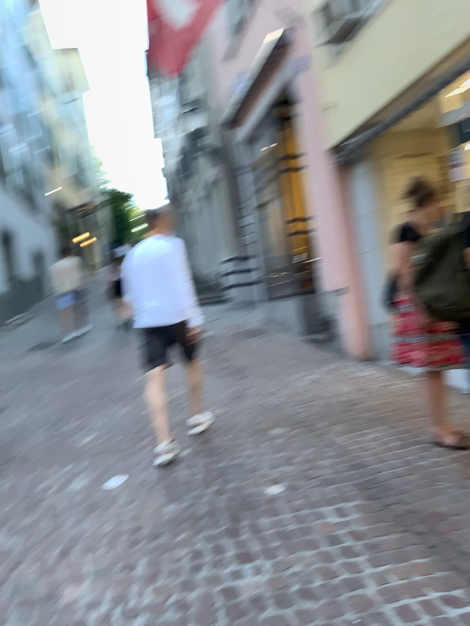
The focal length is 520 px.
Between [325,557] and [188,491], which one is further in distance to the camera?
[188,491]

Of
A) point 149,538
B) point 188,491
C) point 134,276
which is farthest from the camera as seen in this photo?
point 134,276

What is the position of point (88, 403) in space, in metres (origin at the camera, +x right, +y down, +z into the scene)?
(-1.31, 0.88, 4.69)

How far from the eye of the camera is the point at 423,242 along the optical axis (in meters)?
2.78

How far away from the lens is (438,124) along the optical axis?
4.22m

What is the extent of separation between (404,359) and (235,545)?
1.61m

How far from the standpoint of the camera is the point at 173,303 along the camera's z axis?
147 inches

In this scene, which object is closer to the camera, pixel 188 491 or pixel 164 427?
pixel 188 491

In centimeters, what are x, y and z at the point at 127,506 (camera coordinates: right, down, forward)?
(-61, 114, 298)

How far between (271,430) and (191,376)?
2.63 feet

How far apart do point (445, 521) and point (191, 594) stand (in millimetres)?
1287

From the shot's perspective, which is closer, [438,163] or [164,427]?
[164,427]

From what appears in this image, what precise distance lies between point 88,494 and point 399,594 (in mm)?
1908

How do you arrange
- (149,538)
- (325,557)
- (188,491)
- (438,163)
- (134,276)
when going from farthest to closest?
(438,163)
(134,276)
(188,491)
(149,538)
(325,557)

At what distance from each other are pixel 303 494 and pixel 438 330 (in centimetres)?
129

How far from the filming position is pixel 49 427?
431 cm

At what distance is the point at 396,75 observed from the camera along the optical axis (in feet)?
13.7

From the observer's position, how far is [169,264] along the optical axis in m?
3.75

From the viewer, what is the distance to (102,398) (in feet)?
15.6

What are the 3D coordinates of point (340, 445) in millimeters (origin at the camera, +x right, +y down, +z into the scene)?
(730, 955, 3586)

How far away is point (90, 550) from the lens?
2562 millimetres

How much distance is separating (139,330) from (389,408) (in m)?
2.03

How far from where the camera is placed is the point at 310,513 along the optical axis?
273 cm
